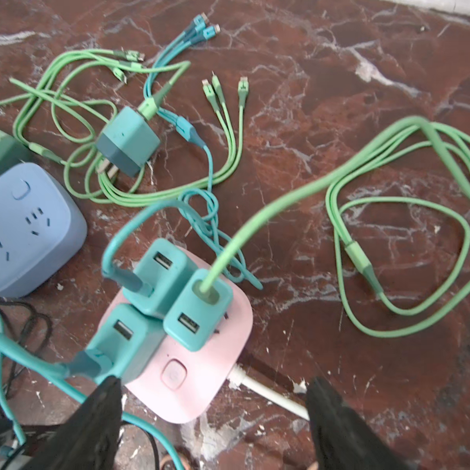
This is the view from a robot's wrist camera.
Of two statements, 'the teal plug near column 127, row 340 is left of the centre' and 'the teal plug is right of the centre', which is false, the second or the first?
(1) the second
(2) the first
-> 1
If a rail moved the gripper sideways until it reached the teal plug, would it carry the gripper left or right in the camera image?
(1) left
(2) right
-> 1
